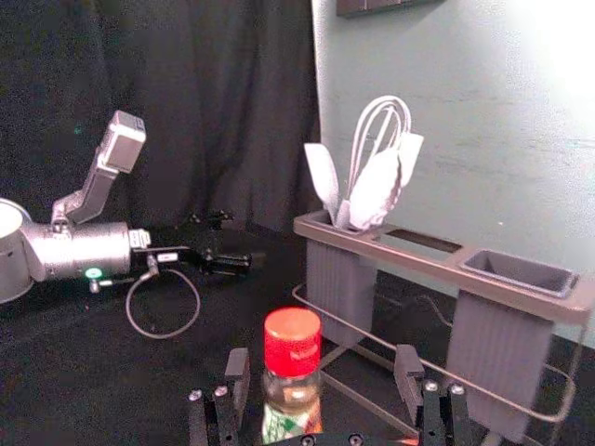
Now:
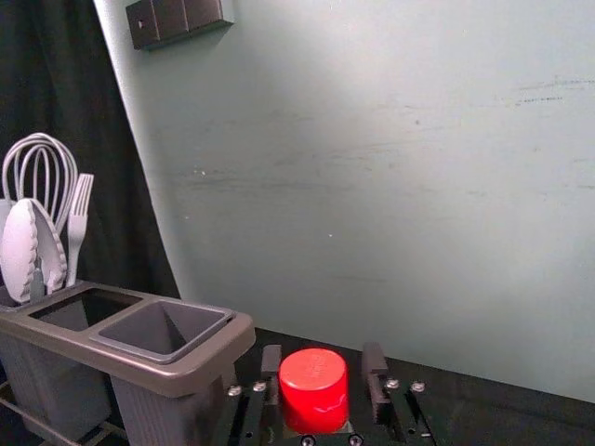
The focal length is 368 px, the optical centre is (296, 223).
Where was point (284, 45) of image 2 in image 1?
[503, 25]
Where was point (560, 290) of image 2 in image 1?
out of view
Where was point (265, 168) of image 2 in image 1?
[444, 146]
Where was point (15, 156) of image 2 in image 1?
[372, 112]
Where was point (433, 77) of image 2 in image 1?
out of view
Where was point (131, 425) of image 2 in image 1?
[466, 340]
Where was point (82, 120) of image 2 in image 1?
[276, 76]
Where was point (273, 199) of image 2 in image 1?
[445, 177]
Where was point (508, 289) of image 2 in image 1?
out of view
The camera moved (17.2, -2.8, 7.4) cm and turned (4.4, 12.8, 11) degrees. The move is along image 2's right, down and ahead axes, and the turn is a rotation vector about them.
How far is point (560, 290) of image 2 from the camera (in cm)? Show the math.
In image 1: out of view, so can't triangulate
Estimated depth ~ 57.8 cm
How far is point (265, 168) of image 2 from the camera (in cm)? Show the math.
In image 1: (444, 146)
Lens distortion: small
Corrected for the turn = (444, 146) rotated by (-4.4, -12.8, -11) degrees = (341, 161)
Shift in x = 341 - 265 = 76 px
Pixels from centre = 341 - 296 = 45 px
Depth = (focal length * move right - pixels from centre * move ahead) / shift = (368 * 17.2 - 45 * 7.4) / 76 = (6329.6 - 333) / 76 = 5996.6 / 76 = 78.9 cm
